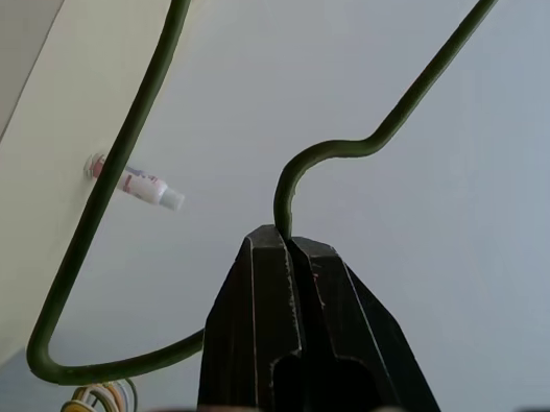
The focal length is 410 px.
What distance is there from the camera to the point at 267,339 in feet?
0.20

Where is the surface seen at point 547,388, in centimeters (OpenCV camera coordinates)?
(44.9, 30.2, 69.5)

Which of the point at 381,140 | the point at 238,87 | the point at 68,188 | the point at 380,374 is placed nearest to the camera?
the point at 380,374

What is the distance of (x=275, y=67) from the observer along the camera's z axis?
24.63 inches

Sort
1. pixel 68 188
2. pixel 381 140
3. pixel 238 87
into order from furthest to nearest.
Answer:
pixel 238 87, pixel 68 188, pixel 381 140

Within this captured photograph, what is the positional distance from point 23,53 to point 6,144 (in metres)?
0.06

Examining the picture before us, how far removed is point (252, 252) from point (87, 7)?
26.8cm

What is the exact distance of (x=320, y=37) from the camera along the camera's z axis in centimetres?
63.1

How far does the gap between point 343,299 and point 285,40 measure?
616 millimetres

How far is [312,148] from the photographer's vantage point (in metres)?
0.10

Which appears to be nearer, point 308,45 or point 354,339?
point 354,339

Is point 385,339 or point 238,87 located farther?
point 238,87

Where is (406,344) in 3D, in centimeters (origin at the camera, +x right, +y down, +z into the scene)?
(2.1, 2.2, 6.5)

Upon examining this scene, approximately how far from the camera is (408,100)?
115mm

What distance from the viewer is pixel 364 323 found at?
0.215 feet

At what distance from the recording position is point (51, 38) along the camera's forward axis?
0.826ft

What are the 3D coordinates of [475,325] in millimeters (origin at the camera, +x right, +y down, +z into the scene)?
(321, 192, 673)

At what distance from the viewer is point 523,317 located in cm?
68.0

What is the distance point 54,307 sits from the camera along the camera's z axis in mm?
88

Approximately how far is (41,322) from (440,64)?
0.12m

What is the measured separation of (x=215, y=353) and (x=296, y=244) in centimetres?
3.1

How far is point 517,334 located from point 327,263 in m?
0.74
